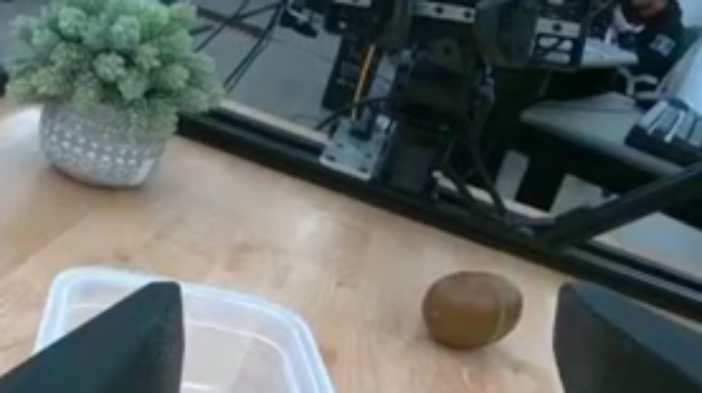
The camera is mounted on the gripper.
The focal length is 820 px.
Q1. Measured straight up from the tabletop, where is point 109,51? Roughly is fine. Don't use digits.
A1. one hundred one millimetres

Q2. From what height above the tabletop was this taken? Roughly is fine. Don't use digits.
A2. two hundred forty millimetres

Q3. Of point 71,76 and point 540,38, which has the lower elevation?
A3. point 71,76

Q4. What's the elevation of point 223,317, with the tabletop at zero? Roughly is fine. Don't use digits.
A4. forty millimetres

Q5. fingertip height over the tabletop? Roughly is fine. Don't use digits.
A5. one hundred ninety millimetres

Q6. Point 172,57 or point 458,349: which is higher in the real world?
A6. point 172,57

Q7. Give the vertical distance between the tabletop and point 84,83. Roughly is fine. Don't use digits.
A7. seventy-eight millimetres

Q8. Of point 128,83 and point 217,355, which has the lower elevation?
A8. point 217,355

